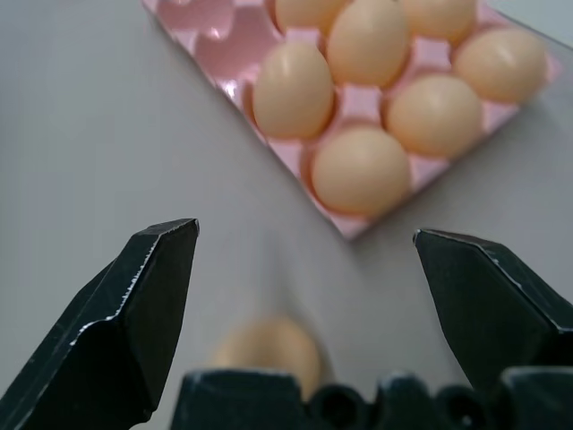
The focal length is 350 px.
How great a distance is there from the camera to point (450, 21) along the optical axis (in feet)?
0.537

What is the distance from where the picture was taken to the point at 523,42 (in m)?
0.155

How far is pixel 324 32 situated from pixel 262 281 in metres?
0.127

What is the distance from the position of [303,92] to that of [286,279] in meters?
0.085

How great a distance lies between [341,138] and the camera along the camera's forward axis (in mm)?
151

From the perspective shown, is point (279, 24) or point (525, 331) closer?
point (525, 331)

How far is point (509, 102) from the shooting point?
156 millimetres

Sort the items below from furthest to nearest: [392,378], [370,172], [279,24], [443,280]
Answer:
1. [279,24]
2. [370,172]
3. [443,280]
4. [392,378]

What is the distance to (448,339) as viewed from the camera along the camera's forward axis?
0.086m

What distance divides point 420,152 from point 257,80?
0.079 m

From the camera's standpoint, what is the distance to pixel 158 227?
0.300ft

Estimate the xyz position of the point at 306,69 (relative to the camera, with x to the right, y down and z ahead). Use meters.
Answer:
(0.010, -0.061, 0.148)

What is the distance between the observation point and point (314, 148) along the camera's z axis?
165mm

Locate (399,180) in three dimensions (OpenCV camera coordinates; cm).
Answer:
(4.8, -1.4, 14.3)

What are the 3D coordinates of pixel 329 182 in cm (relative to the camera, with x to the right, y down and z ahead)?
(2.0, -1.3, 14.9)

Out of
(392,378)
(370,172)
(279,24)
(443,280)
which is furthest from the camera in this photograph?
(279,24)

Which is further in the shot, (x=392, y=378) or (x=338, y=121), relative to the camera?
(x=338, y=121)

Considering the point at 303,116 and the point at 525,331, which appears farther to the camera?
the point at 303,116

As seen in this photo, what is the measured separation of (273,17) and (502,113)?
124 mm

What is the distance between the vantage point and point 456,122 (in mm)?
144

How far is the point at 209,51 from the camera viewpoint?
18.3cm

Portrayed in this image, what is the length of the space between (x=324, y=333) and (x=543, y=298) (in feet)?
0.342
